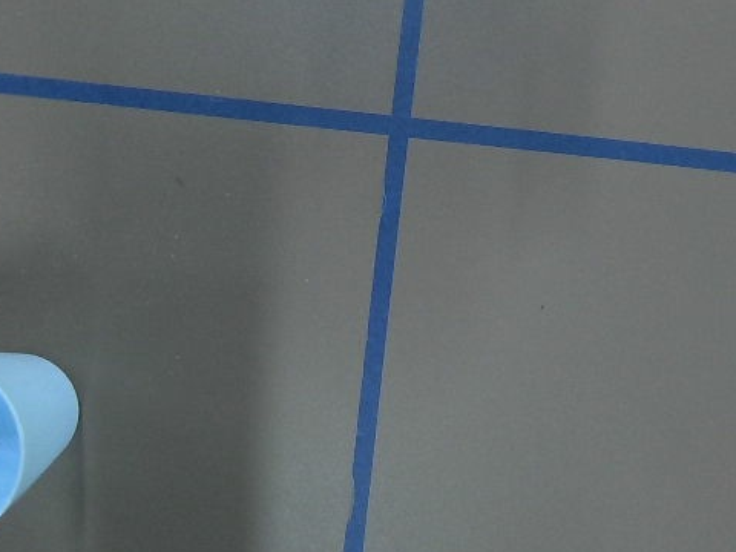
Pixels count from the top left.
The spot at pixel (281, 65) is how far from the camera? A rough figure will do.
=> Approximately 36 cm.
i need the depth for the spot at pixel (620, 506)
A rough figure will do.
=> Approximately 36 cm.
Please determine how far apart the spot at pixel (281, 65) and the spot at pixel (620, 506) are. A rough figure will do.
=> Approximately 28 cm.
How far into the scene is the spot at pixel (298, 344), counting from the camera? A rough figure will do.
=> Approximately 36 cm.
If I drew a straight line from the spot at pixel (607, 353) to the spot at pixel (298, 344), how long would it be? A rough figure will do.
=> Approximately 16 cm.
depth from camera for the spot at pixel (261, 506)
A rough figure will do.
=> Approximately 36 cm.
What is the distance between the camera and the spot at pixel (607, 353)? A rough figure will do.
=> Approximately 36 cm.
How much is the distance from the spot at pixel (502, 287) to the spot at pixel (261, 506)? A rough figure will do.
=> Approximately 17 cm.
